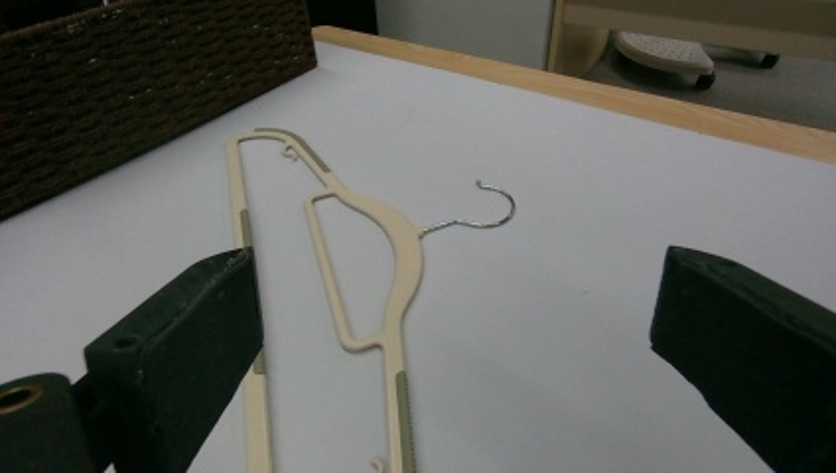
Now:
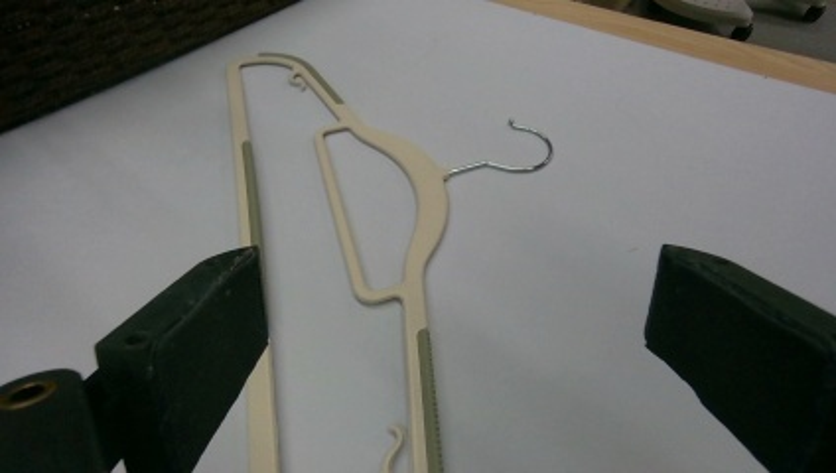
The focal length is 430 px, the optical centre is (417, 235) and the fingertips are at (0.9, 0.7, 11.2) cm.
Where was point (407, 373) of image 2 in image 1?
[387, 411]
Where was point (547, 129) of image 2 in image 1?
[510, 188]
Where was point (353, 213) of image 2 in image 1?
[339, 270]
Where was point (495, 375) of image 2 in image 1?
[466, 410]
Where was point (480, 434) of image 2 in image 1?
[452, 463]
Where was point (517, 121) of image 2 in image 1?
[483, 181]
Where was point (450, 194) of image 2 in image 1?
[425, 249]
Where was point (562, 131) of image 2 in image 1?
[524, 188]
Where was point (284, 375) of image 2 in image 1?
[279, 421]
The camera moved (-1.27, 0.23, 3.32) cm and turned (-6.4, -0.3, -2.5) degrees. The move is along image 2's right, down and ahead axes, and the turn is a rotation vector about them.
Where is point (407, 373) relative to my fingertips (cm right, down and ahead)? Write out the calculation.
Same point in image 1: (387, 411)
Lens distortion: small
With the camera's turn undone = (387, 411) rotated by (6.4, 0.3, 2.5) degrees = (384, 356)
Parallax in x = 384 - 407 = -23 px
Pixels from centre = 384 - 417 = -33 px
Depth = (focal length * move right - pixels from centre * move ahead) / parallax = (430 * (-1.27) - (-33) * 3.32) / (-23) = (-546.1 - (-109.56)) / (-23) = -436.54 / (-23) = 19.0 cm
Right of the camera = (x - centre x) * depth / focal length = (407 - 417) * 19.0 / 430 = -0.4 cm
Down from the camera = (y - centre y) * depth / focal length = (373 - 235) * 19.0 / 430 = 6.1 cm
From the fingertips = (right, down, depth) - fingertips = (-0.4, 6.1, 19.0) - (0.9, 0.7, 11.2) = (-1.3, 5.4, 7.8) cm
Between the fingers? no
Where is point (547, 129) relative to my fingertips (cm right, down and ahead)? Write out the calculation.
Same point in image 1: (510, 188)
Lens distortion: small
With the camera's turn undone = (510, 188) rotated by (6.4, 0.3, 2.5) degrees = (517, 143)
Parallax in x = 517 - 547 = -30 px
Pixels from centre = 517 - 417 = 100 px
Depth = (focal length * move right - pixels from centre * move ahead) / parallax = (430 * (-1.27) - 100 * 3.32) / (-30) = (-546.1 - 332) / (-30) = -878.1 / (-30) = 29.3 cm
Right of the camera = (x - centre x) * depth / focal length = (547 - 417) * 29.3 / 430 = 8.9 cm
Down from the camera = (y - centre y) * depth / focal length = (129 - 235) * 29.3 / 430 = -7.2 cm
From the fingertips = (right, down, depth) - fingertips = (8.9, -7.2, 29.3) - (0.9, 0.7, 11.2) = (8.0, -7.9, 18.1) cm
Between the fingers? no
